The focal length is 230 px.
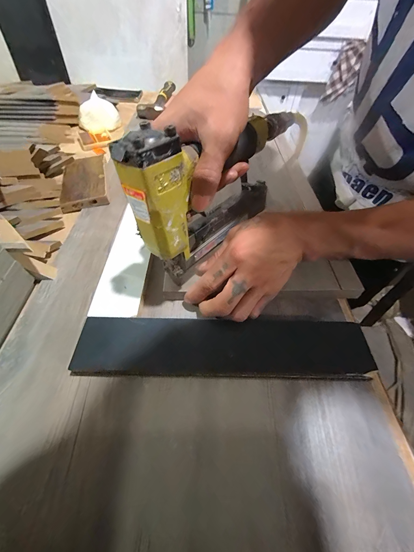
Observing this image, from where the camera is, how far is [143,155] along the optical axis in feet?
0.485

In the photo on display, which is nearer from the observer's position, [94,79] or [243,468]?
[243,468]

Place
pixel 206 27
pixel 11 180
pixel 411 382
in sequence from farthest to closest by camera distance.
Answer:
pixel 206 27, pixel 411 382, pixel 11 180

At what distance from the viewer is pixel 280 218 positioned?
243 millimetres

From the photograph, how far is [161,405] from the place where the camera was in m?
0.208

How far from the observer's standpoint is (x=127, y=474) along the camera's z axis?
0.180 metres

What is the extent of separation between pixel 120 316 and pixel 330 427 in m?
0.222

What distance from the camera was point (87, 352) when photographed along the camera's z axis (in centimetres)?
22.2

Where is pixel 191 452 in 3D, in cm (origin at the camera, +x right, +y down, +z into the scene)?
(-1.3, 14.3, 18.7)

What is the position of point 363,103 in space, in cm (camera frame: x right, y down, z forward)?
(17.9, -19.8, 26.5)

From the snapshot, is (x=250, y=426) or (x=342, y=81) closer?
(x=250, y=426)

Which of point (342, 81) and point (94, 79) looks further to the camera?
point (94, 79)

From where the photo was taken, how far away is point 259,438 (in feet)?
0.636

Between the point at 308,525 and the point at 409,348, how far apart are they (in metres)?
1.275

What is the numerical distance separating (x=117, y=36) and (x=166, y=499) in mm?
2405

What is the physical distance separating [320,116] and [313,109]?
7.0 centimetres

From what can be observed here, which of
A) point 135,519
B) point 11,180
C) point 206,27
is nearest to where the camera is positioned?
point 135,519

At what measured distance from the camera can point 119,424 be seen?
0.198m

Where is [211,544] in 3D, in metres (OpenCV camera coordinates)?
(0.003, 0.183, 0.158)

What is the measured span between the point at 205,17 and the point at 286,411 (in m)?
2.329

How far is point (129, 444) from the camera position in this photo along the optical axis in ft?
0.625

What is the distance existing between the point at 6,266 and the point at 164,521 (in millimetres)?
276

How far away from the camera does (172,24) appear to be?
62.70 inches
